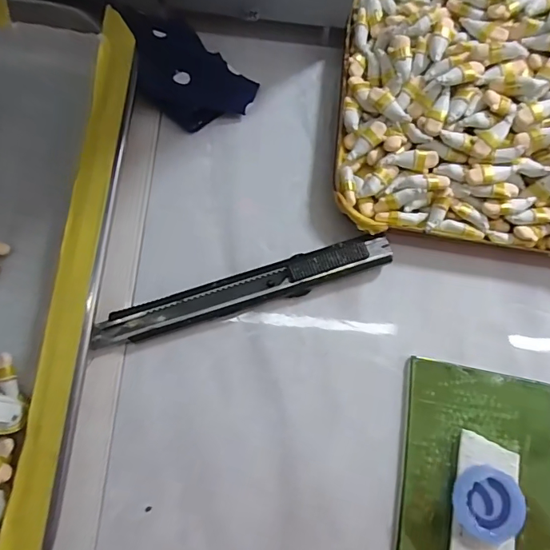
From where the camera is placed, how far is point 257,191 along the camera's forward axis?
208mm

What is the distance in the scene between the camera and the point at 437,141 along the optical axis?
0.645 ft

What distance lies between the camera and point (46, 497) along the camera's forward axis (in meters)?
0.156

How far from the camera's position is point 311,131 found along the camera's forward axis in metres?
0.218

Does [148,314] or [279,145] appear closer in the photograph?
[148,314]

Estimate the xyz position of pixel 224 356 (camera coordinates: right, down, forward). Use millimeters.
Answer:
(-22, 35, 189)

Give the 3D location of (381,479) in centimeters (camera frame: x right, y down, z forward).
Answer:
(4.4, 8.4, 18.3)

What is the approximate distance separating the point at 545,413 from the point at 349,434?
0.275 feet

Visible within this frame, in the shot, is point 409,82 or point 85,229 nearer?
point 85,229

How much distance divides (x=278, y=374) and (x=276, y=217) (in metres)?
0.071

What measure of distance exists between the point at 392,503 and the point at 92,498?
119 mm

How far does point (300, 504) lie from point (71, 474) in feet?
0.291

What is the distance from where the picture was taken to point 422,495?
7.05 inches

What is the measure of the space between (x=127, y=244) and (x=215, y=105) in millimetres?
80

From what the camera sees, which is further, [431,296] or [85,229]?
[431,296]

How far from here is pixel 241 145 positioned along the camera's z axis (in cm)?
21.4

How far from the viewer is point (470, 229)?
0.196 metres

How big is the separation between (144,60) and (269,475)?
0.191 metres

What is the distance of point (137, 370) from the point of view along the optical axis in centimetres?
18.7

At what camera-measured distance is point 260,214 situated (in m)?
0.206

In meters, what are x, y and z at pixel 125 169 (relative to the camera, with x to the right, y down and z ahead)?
(-0.064, -0.045, 0.189)
